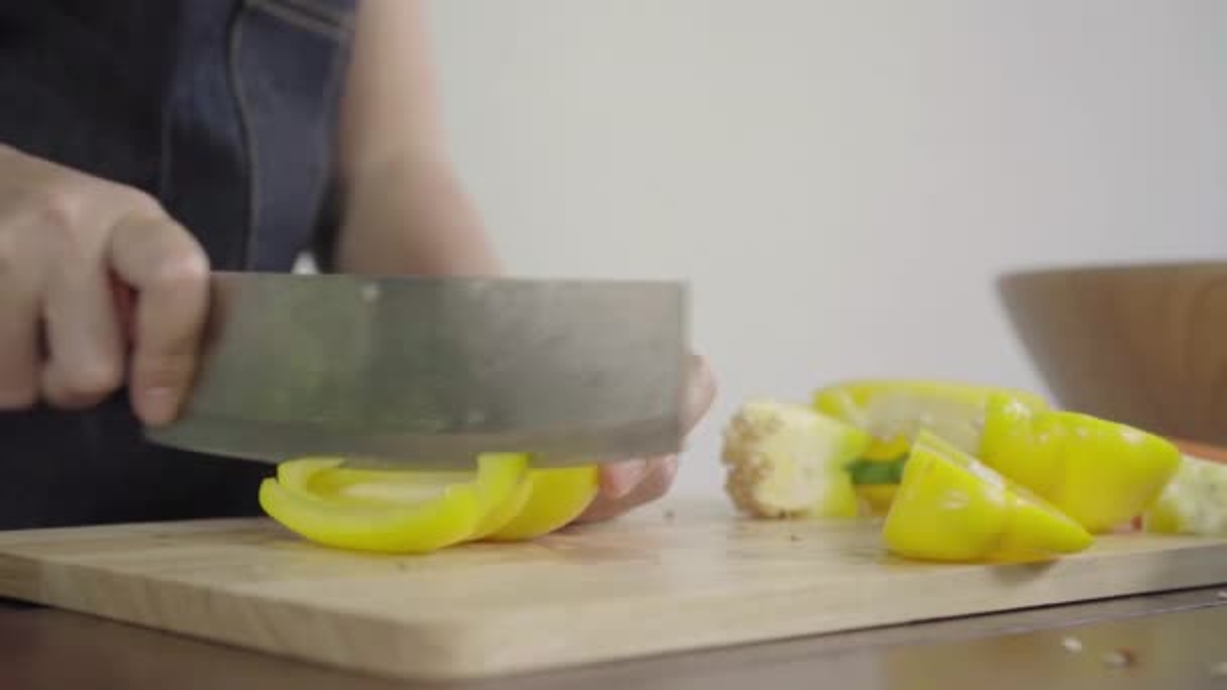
To fit around the large chef's knife @ (434, 370), the fingers should spread 67mm.
